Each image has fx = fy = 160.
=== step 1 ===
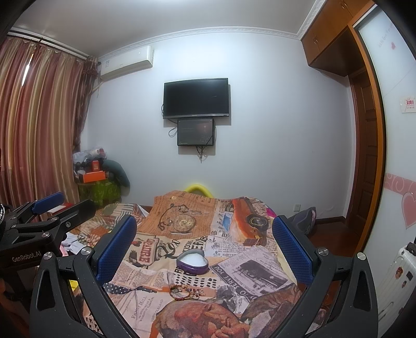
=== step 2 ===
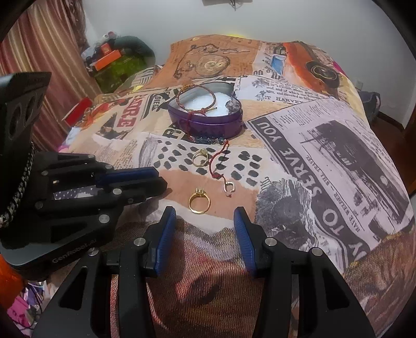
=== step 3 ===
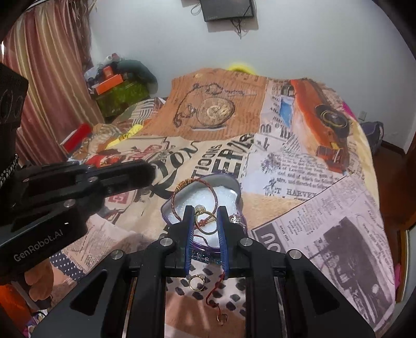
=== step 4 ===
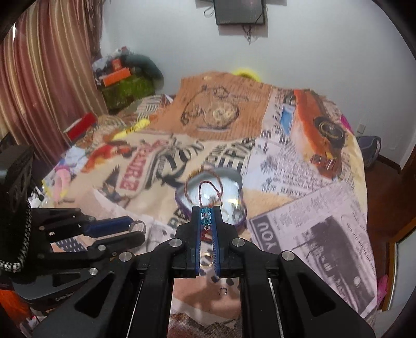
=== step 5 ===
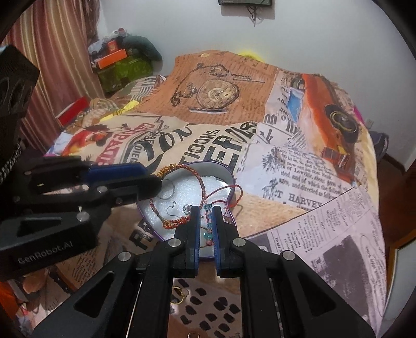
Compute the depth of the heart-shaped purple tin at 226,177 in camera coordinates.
0.16m
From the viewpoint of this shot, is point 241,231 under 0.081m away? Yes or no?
no
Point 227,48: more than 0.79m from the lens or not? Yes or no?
yes
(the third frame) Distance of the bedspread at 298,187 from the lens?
0.20m
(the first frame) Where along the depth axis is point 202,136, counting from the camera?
1.65m
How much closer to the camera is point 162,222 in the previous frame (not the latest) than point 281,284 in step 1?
0.10m
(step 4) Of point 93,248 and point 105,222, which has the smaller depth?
point 93,248
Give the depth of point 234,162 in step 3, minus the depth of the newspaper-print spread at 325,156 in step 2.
0.11m
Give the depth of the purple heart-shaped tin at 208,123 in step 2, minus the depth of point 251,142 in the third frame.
-0.17m
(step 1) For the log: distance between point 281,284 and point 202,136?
1.51m
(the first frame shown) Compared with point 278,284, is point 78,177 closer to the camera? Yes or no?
no
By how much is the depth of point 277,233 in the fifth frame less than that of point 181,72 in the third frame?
1.19m
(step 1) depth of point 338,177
1.51m
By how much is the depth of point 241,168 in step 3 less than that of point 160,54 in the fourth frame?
1.06m
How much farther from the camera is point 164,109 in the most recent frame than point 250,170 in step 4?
0.18m
